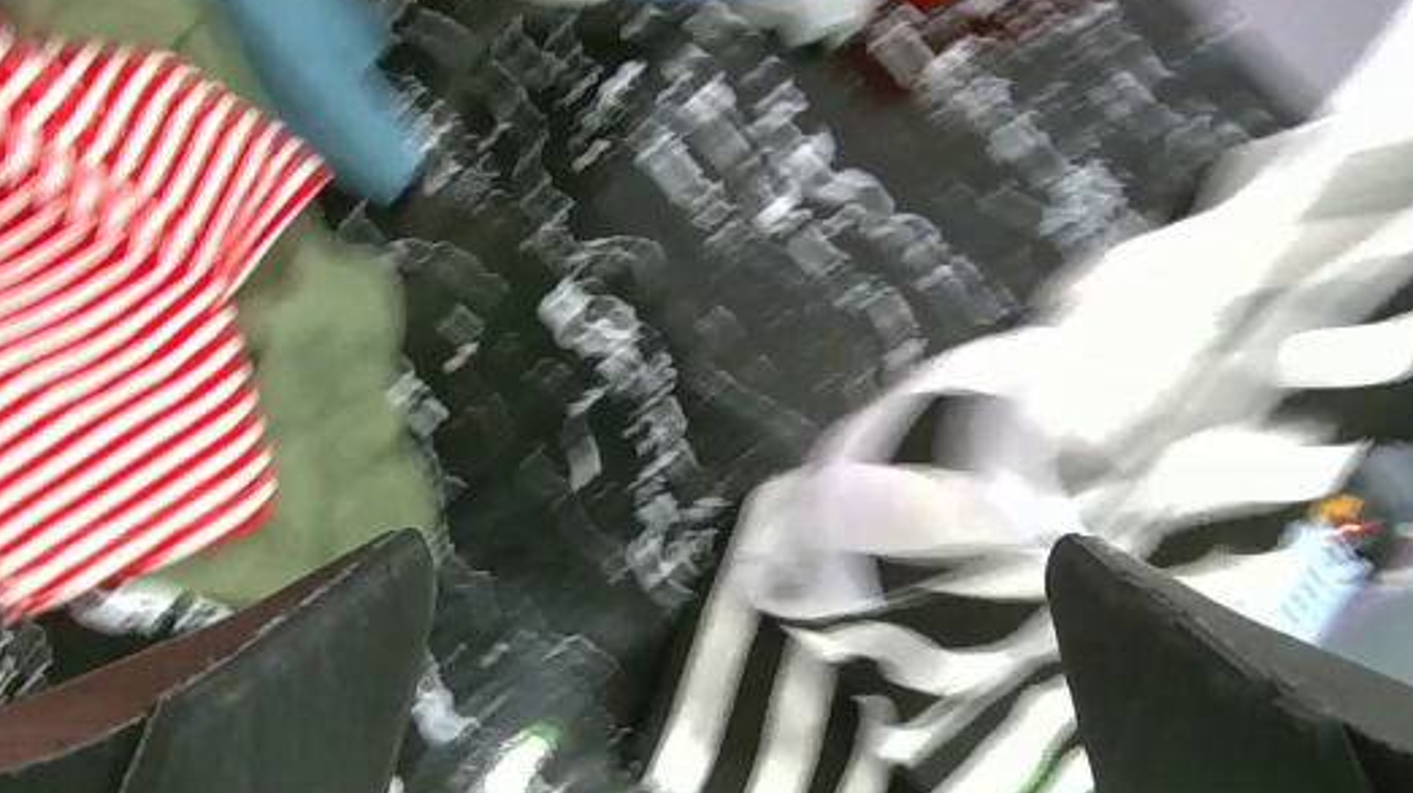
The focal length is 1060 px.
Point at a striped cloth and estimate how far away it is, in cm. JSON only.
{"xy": [87, 198], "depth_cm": 32.8}
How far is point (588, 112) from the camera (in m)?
0.550
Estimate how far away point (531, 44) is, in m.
0.557
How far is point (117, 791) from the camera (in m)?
0.074
